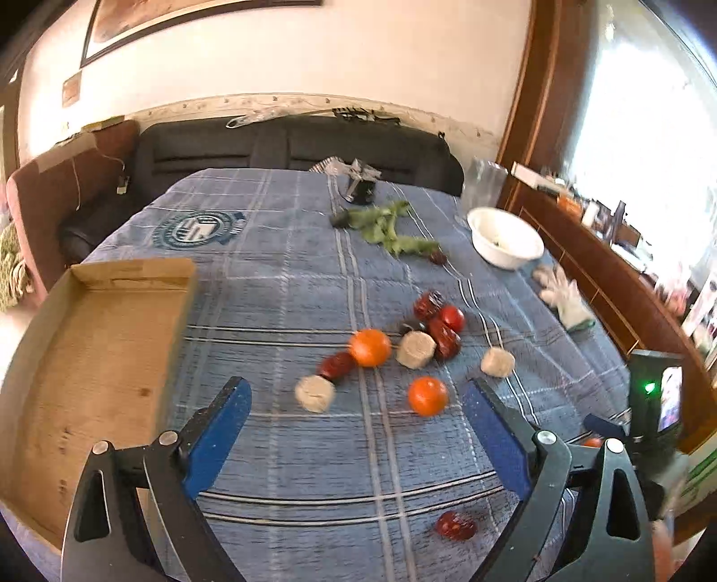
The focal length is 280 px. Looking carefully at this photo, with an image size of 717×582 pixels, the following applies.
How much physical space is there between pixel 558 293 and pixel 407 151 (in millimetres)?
1117

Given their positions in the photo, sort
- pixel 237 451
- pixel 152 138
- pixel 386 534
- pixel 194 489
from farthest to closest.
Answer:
pixel 152 138 > pixel 237 451 > pixel 386 534 > pixel 194 489

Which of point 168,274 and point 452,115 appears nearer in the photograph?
point 168,274

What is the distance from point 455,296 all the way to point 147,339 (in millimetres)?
356

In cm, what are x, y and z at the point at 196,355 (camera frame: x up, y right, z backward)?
(-4.8, -14.3, -21.3)

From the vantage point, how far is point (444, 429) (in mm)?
200

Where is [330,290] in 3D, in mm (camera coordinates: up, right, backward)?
(12, -28, -295)

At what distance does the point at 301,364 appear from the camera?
231mm

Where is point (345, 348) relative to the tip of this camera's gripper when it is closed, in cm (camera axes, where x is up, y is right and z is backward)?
(-0.8, -1.0, -12.2)

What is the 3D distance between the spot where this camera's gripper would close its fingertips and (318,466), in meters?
0.09

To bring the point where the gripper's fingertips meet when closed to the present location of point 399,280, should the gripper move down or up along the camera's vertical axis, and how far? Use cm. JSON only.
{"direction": "up", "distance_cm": 6.1}

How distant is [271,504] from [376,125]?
145.3 centimetres

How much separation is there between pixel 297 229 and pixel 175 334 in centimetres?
26.5

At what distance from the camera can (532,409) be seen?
222 mm

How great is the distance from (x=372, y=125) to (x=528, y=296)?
1.20 m

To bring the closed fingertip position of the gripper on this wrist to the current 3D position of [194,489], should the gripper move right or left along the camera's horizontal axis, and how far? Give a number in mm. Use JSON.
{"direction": "left", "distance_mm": 45}

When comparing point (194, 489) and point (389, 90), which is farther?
point (389, 90)

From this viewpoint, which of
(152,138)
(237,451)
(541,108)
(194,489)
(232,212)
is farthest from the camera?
(152,138)

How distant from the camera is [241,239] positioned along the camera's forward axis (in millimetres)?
364

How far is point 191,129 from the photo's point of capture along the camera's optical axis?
104.5cm

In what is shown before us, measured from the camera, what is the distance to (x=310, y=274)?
29.6cm

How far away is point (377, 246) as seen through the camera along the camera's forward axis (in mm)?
407

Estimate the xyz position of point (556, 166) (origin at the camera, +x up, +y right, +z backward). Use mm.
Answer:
(612, 900, -891)

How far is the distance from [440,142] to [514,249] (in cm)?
102.9

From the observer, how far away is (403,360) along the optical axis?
0.24 metres

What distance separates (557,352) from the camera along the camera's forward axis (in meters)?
0.28
